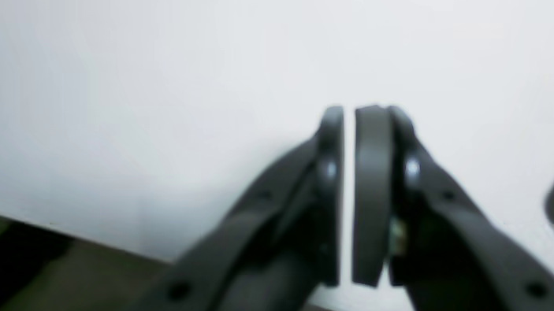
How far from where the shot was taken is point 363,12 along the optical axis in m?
0.151

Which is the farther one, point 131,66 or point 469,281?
point 131,66

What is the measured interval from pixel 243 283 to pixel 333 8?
4.41 inches

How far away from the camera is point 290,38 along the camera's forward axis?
0.522ft

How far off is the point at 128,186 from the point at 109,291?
1.245 m

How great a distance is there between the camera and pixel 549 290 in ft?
0.189

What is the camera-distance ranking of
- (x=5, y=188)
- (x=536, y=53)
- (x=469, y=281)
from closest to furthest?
(x=469, y=281) → (x=536, y=53) → (x=5, y=188)

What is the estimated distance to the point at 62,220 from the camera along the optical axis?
205 mm

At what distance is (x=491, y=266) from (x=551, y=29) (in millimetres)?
120

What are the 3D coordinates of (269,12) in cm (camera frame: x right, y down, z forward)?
(-0.2, -5.1, 15.7)

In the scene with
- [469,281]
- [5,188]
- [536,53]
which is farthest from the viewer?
[5,188]

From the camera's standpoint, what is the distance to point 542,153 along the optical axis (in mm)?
158

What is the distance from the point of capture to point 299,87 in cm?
16.6

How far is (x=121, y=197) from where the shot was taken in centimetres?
19.6

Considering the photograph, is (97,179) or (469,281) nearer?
(469,281)

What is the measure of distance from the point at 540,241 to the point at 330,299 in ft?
0.327

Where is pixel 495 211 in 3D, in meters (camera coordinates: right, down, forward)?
(0.094, 0.024, 0.171)

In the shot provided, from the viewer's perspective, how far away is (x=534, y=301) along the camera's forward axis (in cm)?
5.5

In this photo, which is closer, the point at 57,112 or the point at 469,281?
the point at 469,281

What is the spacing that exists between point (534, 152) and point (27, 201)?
21.4 centimetres

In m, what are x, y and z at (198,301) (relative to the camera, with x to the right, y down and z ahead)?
(-0.011, 0.021, 0.064)

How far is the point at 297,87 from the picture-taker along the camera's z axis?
0.543 feet
